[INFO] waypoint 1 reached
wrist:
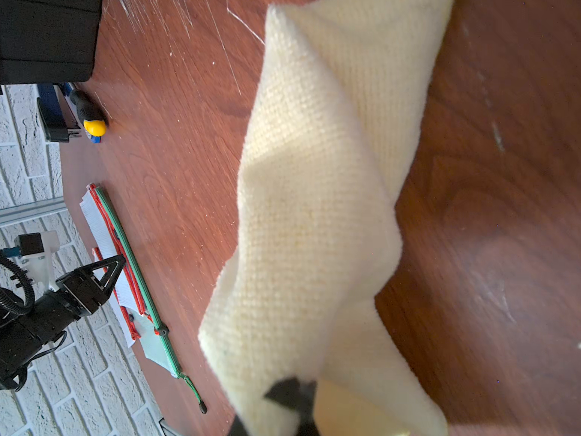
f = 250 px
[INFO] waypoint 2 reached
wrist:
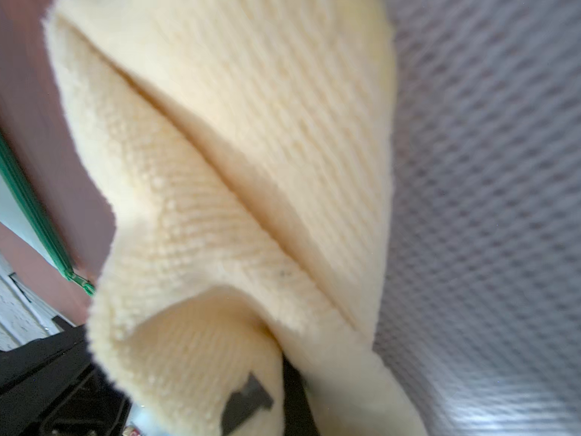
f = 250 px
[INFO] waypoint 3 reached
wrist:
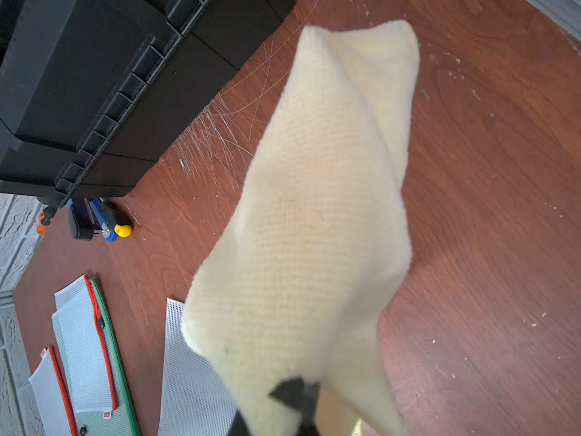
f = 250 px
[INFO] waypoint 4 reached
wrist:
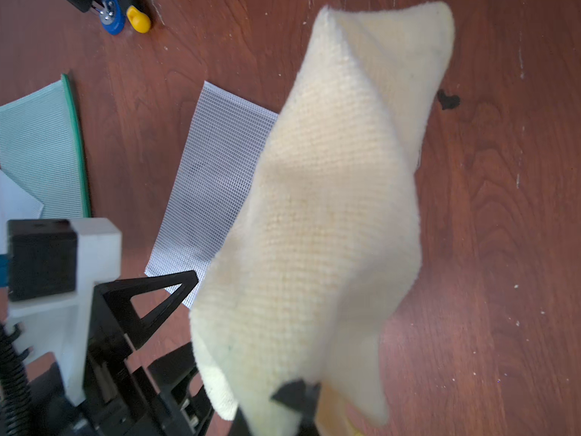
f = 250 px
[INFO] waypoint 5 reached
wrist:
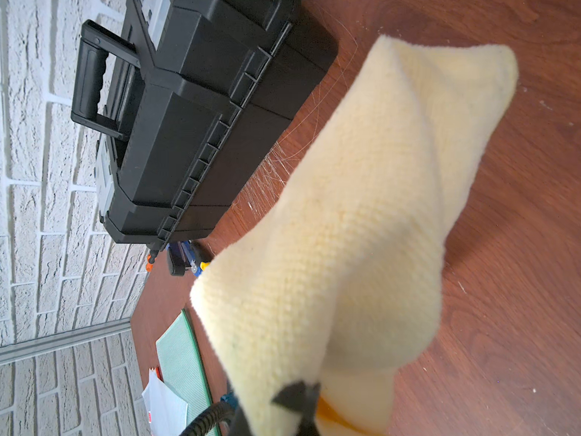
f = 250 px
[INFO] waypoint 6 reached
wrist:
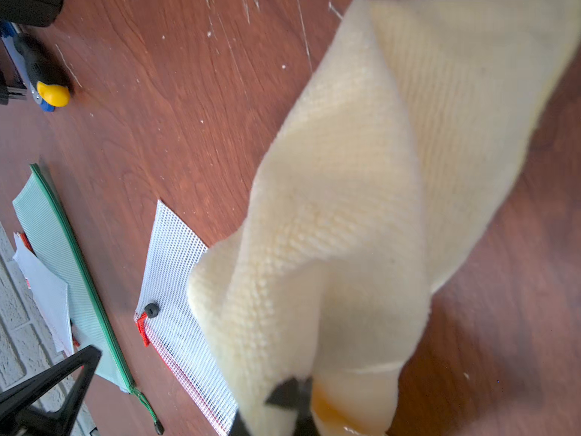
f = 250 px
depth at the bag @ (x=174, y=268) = 9 inches
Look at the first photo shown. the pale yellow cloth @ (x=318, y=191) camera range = 3 inches
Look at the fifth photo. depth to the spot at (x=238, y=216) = 17 inches
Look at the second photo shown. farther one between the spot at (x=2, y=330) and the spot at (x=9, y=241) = the spot at (x=2, y=330)
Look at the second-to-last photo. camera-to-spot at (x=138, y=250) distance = 28 inches
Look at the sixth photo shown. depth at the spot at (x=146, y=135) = 8 inches
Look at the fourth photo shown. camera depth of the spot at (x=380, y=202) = 3 inches
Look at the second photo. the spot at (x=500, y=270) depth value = 2 inches
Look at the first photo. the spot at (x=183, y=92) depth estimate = 8 inches
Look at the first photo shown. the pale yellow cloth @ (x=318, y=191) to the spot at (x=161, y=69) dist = 8 inches
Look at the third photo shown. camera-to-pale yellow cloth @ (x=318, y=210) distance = 3 inches
